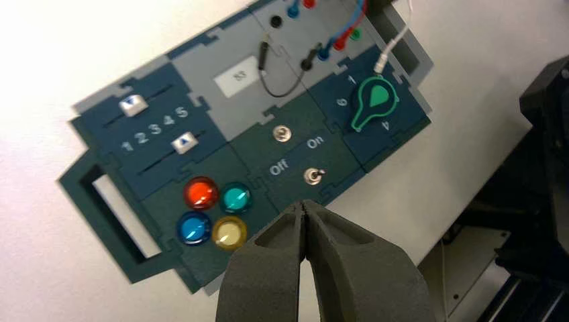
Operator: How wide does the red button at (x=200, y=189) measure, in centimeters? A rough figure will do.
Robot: About 3 centimeters across.
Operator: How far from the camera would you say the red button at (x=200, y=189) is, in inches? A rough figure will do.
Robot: I'd say 11 inches.
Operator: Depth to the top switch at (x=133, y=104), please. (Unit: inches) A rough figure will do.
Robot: It's about 11 inches away.
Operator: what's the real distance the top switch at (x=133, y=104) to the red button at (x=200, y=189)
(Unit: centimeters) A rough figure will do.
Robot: It's about 10 centimeters.
